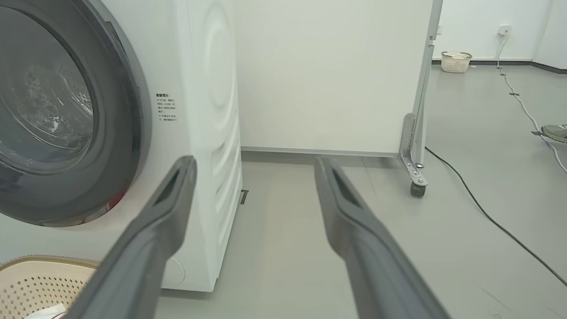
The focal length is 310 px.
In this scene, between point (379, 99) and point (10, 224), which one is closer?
point (10, 224)

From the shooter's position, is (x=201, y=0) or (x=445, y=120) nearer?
(x=201, y=0)

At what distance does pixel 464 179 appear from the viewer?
117.6cm

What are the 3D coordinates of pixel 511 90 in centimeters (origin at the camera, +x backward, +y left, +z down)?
(-232.6, -160.5, -48.9)

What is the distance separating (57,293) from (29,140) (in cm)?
33.1

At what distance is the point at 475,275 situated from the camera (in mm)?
767

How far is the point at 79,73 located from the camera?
0.455m

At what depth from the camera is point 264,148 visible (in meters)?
1.189

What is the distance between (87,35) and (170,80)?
0.126 metres

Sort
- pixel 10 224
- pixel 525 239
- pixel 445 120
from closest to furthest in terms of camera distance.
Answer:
pixel 10 224
pixel 525 239
pixel 445 120

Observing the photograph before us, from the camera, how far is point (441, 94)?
7.346 ft

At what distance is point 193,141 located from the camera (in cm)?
49.9

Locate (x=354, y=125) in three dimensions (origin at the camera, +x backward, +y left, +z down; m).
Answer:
(-1.130, -0.250, -0.123)

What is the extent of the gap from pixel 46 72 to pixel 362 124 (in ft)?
3.124

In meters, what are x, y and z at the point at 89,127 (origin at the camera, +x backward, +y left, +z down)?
(-0.515, 0.359, -0.060)

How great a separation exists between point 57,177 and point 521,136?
1.858 m

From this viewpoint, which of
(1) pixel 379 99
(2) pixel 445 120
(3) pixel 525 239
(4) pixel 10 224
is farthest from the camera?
(2) pixel 445 120

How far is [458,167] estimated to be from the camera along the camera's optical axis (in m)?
1.256

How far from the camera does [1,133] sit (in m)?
0.512

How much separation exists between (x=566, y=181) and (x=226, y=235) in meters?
1.224

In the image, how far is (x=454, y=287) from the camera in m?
0.731

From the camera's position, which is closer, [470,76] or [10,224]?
[10,224]

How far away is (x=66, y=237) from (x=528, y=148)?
5.760 feet
